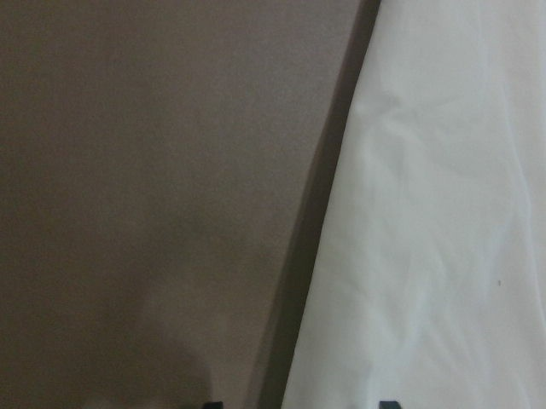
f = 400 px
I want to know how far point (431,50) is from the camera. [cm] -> 21.0 cm or so.
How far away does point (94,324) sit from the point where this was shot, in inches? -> 5.1 in or so.
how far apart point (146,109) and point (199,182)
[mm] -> Estimated: 32 mm.
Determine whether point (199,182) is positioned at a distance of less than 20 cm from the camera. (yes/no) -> yes
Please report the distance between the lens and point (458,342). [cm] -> That's 20.7 cm.
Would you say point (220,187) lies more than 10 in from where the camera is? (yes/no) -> no
